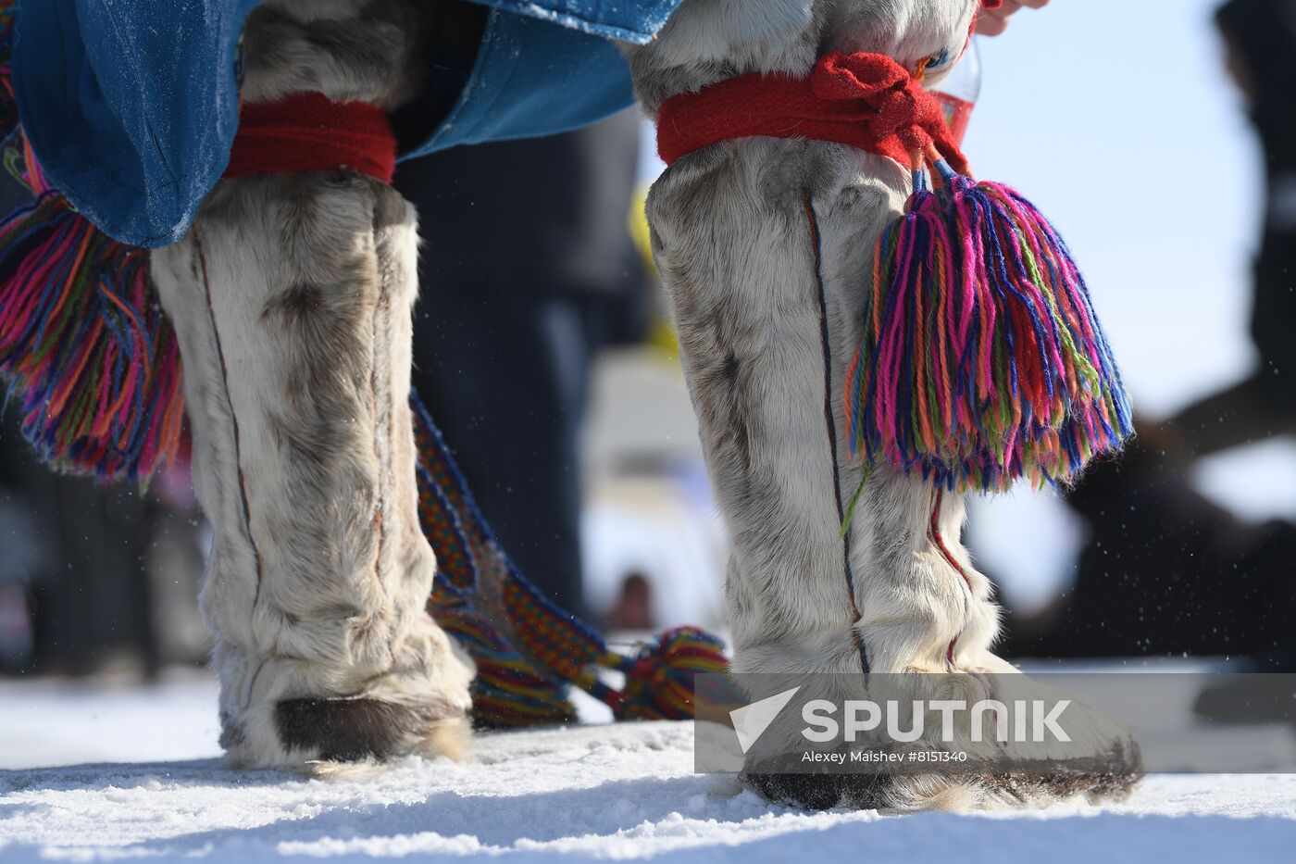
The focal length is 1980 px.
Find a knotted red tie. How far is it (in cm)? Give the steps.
Pixel: (816, 110)
Opposite edges: (657, 116), (940, 110)
Size in the image = √((940 - 657)² + (116 - 110)²) = 283 px
Actual size ≈ 19.0 cm
Distance = focal length · actual size / size in the image = 1980 · 19.0 / 283 = 132.9 cm
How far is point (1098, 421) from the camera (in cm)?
129.9
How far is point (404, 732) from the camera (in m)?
1.56
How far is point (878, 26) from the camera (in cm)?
132.6
